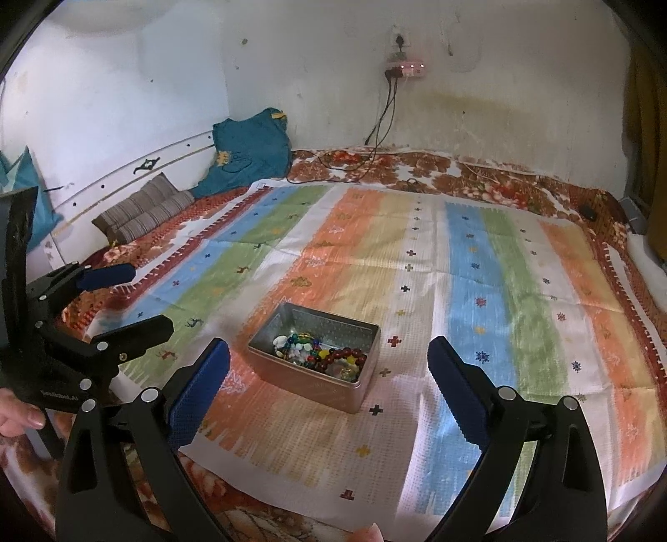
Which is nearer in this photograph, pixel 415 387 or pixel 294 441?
pixel 294 441

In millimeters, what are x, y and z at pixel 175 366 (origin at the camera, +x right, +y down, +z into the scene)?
(-242, 143, 322)

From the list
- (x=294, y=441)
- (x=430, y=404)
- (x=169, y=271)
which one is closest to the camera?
(x=294, y=441)

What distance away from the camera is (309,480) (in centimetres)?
19.8

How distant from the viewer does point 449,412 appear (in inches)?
10.04

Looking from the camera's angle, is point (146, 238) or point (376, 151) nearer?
point (146, 238)

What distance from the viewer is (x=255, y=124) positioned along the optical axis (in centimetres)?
110.8

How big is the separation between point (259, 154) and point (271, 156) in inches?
2.25

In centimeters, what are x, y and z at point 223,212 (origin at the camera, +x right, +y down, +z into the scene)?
(-36.5, -20.4, 78.7)

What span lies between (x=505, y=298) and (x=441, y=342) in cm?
39.6

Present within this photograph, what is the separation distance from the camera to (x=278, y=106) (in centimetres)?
109.5

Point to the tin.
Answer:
(334, 386)

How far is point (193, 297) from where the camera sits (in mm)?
451

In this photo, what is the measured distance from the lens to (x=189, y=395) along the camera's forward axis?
72 mm

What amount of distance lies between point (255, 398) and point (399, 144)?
43.03 inches

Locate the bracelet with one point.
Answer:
(344,357)

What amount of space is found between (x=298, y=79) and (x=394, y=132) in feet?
1.768

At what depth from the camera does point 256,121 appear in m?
1.111

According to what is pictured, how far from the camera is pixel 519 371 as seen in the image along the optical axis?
279mm
